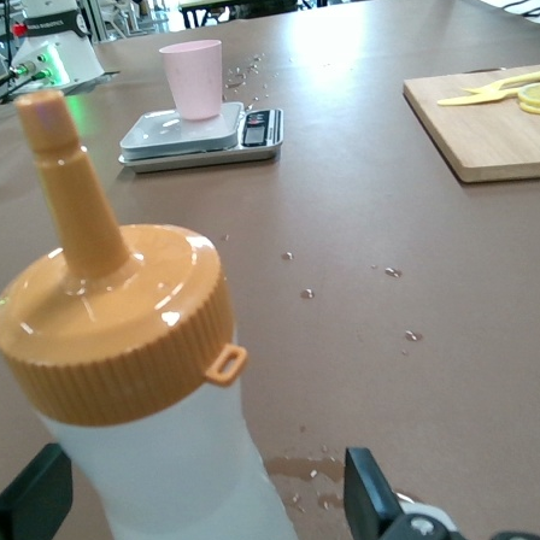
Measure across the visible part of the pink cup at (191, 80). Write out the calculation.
Real size ≈ 6.6 cm
Opposite edges: (169, 85), (222, 75)
Apparent size = sqrt((222 - 169)^2 + (85 - 75)^2) = 54 px
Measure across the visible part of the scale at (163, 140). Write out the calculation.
Real size ≈ 20.0 cm
Opposite edges: (120, 144), (281, 127)
Apparent size = sqrt((281 - 120)^2 + (144 - 127)^2) = 162 px
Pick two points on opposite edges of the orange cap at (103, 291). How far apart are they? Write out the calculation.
Real size ≈ 6.2 cm
Opposite edges: (46, 90), (140, 417)
Apparent size = sqrt((140 - 46)^2 + (417 - 90)^2) = 340 px
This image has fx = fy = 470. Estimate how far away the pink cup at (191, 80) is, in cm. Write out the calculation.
Depth = focal length * real size / apparent size = 470 * 6.6 / 54 = 57.4 cm
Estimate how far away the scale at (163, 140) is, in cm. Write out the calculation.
Depth = focal length * real size / apparent size = 470 * 20.0 / 162 = 58.0 cm
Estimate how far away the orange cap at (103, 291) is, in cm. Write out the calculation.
Depth = focal length * real size / apparent size = 470 * 6.2 / 340 = 8.6 cm
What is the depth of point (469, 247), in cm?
36.2
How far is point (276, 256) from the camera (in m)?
0.390
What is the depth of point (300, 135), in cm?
60.9
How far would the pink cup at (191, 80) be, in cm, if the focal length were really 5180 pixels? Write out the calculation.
Depth = focal length * real size / apparent size = 5180 * 6.6 / 54 = 633.1 cm
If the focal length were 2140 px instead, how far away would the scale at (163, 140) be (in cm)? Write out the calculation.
Depth = focal length * real size / apparent size = 2140 * 20.0 / 162 = 264.2 cm
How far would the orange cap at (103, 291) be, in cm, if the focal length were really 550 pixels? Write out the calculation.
Depth = focal length * real size / apparent size = 550 * 6.2 / 340 = 10.0 cm
